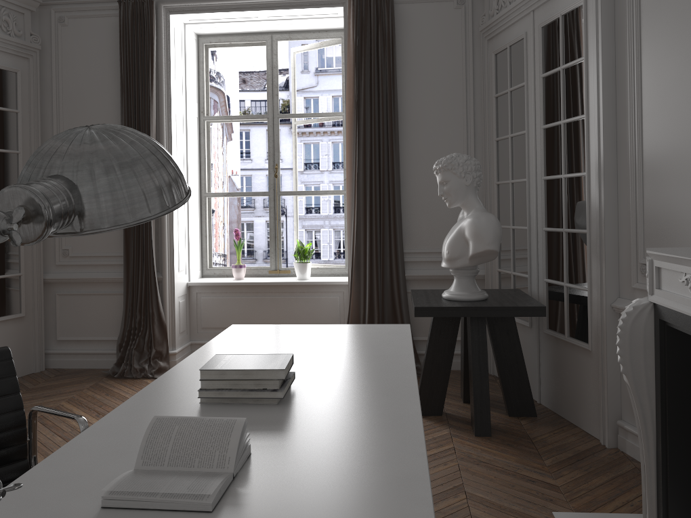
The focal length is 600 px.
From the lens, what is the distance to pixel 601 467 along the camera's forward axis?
3112 mm

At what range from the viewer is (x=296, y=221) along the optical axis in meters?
6.14

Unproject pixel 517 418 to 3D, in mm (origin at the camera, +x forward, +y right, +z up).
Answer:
(3835, 1078, -990)

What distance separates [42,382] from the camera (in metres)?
4.83

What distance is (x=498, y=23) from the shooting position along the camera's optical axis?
4363 mm

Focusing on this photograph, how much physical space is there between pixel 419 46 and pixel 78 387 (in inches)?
149

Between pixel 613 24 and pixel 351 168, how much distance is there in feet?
7.33

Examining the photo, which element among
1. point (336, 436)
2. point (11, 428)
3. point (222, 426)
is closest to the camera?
point (222, 426)

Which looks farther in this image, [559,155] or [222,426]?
[559,155]

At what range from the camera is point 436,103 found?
190 inches

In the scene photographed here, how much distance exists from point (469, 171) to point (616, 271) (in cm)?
101

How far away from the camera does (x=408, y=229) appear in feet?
16.1

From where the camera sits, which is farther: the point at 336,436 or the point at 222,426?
the point at 336,436

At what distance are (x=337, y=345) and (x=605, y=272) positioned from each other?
5.34ft

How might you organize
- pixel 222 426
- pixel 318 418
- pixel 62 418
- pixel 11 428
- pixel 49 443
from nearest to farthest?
pixel 222 426 < pixel 318 418 < pixel 11 428 < pixel 49 443 < pixel 62 418

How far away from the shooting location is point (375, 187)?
4.75m

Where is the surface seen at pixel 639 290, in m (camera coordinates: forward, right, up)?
(3.12, 1.52, -0.16)

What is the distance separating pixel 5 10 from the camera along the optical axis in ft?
15.3

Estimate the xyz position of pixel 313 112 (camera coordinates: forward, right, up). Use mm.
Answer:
(8425, -460, 2100)

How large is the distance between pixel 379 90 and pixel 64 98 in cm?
271

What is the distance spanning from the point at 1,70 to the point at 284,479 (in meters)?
4.67

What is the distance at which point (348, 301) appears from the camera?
17.6ft

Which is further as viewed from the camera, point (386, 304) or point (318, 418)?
point (386, 304)
